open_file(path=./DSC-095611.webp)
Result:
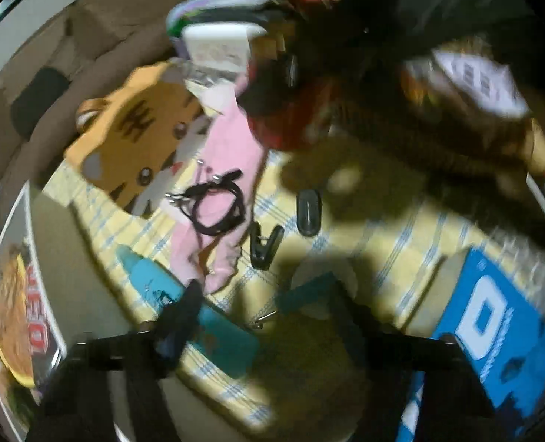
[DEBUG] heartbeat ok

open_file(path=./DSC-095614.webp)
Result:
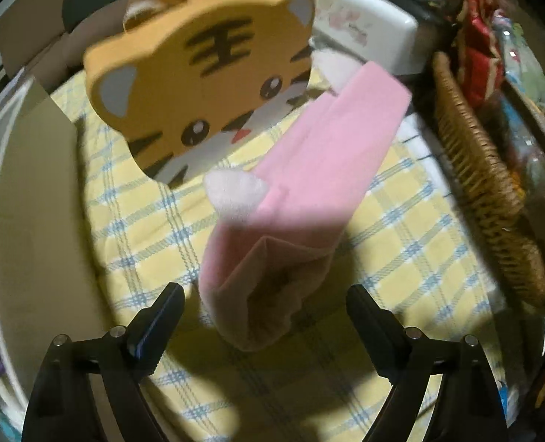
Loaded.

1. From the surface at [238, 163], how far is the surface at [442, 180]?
Roughly 172 millimetres.
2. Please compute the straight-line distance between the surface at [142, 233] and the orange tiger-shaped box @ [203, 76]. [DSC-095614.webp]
Roughly 112 millimetres.
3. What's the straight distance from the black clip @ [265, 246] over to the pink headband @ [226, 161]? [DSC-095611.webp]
Roughly 94 millimetres.
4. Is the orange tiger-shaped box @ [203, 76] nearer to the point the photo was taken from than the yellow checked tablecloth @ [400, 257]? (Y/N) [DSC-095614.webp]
Y.
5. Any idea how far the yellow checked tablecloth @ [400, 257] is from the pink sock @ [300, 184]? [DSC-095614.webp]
Roughly 88 millimetres.
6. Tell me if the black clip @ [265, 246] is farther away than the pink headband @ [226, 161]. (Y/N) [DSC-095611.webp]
N.
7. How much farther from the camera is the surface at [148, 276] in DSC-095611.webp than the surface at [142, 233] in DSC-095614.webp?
34 millimetres.
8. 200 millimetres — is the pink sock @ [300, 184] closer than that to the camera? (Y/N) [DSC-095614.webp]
Y.
